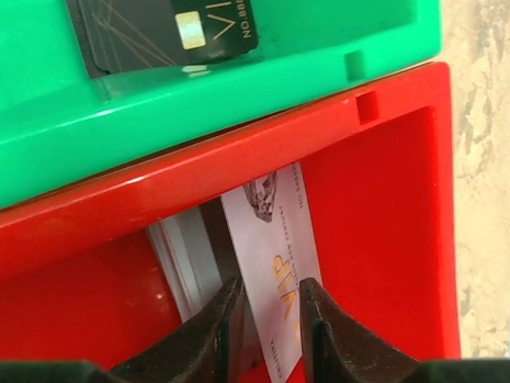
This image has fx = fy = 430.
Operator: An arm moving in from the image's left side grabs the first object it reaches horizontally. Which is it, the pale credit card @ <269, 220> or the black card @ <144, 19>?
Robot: the black card
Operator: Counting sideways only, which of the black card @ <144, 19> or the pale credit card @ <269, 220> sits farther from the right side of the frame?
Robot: the black card
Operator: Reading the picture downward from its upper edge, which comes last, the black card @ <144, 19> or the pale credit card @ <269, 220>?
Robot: the pale credit card
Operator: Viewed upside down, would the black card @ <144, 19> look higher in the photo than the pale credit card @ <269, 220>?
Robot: no
